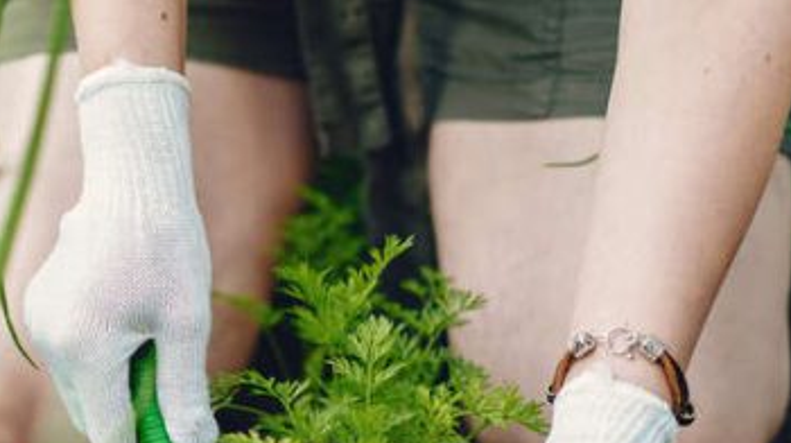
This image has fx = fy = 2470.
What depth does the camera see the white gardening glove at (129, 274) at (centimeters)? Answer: 110.1 cm
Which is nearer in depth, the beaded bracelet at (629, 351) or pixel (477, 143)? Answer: The beaded bracelet at (629, 351)
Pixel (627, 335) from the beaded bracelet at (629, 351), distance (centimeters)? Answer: 0.7 cm
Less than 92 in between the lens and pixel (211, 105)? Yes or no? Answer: Yes
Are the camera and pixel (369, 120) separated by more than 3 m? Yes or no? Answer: No
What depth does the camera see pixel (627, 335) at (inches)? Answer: 42.0 in
